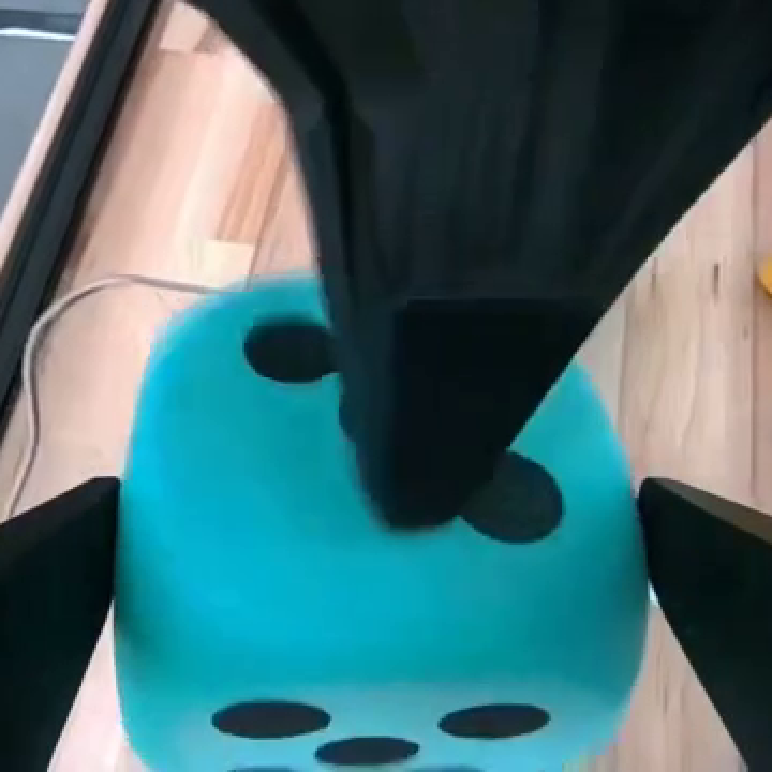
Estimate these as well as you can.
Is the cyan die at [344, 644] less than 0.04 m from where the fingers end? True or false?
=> true
